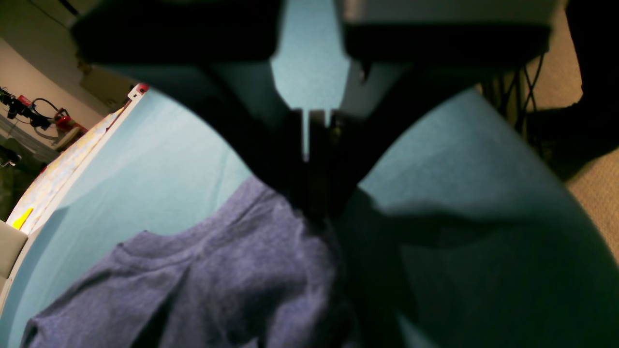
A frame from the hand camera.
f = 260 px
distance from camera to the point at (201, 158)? 10.5 inches
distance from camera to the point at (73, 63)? 123.6 inches
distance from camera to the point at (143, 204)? 10.8 inches
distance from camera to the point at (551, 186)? 3.5 inches
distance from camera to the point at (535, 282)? 3.0 inches
